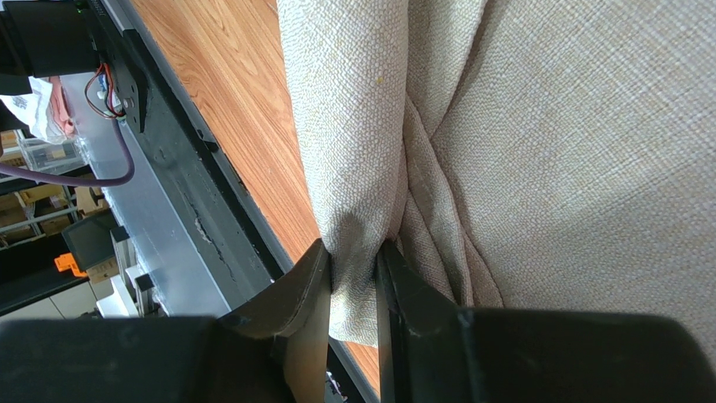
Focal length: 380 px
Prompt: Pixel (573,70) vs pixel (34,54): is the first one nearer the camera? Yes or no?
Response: yes

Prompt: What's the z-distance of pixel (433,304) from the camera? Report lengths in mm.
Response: 82

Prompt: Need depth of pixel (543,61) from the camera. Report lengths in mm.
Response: 90

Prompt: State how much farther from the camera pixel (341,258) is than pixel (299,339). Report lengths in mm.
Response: 54

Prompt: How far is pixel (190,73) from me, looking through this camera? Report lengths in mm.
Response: 251

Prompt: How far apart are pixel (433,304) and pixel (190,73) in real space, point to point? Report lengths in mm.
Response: 238

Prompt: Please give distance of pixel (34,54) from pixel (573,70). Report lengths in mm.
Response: 413

